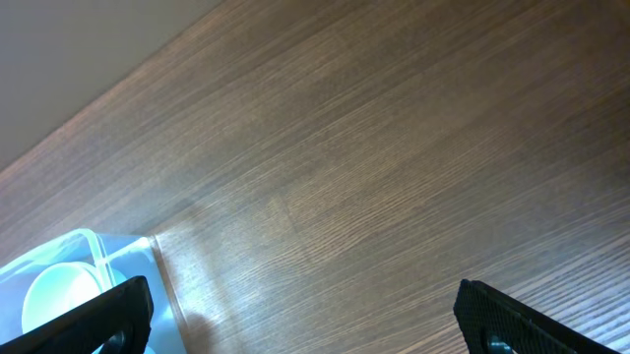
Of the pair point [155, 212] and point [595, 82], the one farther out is point [155, 212].
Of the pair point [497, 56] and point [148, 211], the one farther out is point [148, 211].
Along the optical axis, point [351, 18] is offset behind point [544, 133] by 2.8 inches.
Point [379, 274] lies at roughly 14.0 inches from the camera.
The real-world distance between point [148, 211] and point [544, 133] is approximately 19.4 inches.
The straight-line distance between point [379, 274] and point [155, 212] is 12.0 inches.
